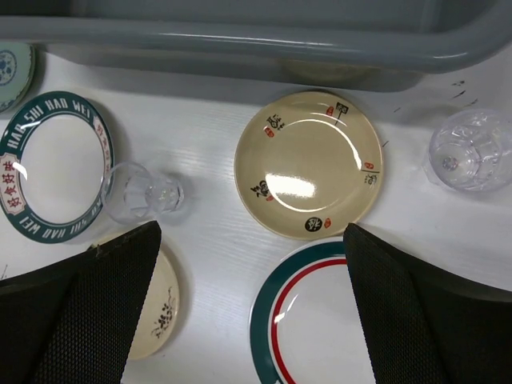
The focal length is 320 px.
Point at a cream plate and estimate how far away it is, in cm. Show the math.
Location: (308, 159)
Edges: (234, 165), (382, 165)
Apparent span = 382 − 234 = 148 px
Actual span ≈ 15.0 cm
Depth = focal length × actual span ÷ apparent span = 320 × 15.0 ÷ 148 = 32.4 cm
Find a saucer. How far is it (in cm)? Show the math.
Location: (56, 144)
Edges: (57, 91), (57, 242)
Apparent span = 242 − 91 = 151 px
Actual span ≈ 20.0 cm
Depth = focal length × actual span ÷ apparent span = 320 × 20.0 ÷ 151 = 42.4 cm
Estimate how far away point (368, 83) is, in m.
0.287
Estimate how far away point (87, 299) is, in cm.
8.9
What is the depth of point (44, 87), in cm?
44.5
